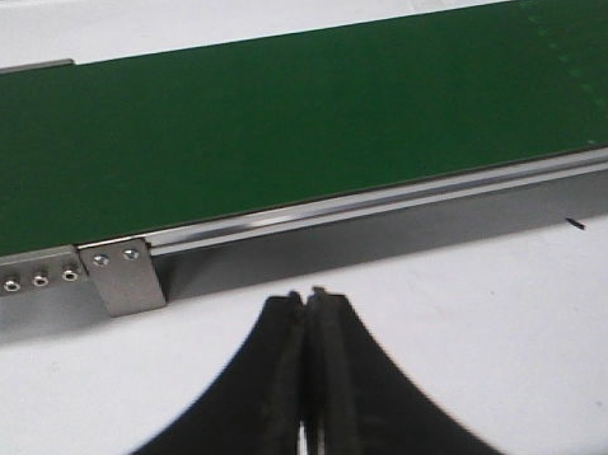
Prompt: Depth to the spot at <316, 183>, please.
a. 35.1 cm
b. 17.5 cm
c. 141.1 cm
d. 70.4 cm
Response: a. 35.1 cm

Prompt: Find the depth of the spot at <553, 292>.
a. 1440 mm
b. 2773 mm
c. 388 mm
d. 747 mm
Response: c. 388 mm

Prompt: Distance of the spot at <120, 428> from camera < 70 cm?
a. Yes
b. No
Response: a. Yes

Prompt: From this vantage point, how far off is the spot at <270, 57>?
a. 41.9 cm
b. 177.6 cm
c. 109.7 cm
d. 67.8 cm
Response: a. 41.9 cm

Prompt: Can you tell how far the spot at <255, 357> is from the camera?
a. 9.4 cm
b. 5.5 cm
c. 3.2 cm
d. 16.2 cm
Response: a. 9.4 cm

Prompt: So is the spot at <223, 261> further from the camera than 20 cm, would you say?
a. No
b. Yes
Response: b. Yes

